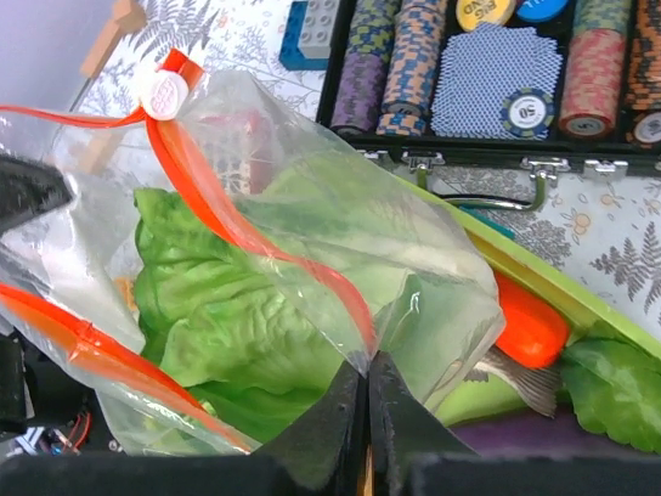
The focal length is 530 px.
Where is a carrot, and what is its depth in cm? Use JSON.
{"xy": [532, 339], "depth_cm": 35.2}
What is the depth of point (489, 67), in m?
0.423
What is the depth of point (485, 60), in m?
0.425
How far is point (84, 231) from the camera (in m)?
0.221
